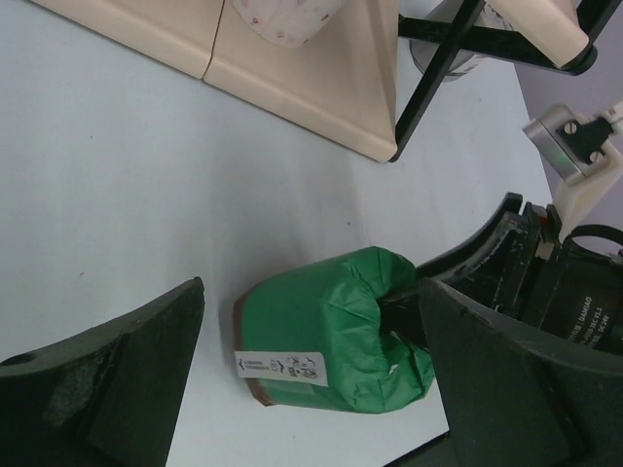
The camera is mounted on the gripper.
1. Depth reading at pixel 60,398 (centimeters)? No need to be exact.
Close to 7 centimeters.
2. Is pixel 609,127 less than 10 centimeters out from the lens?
No.
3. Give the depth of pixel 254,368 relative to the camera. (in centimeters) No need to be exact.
27 centimeters.
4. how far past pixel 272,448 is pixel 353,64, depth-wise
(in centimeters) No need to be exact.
Around 13 centimeters, I think.
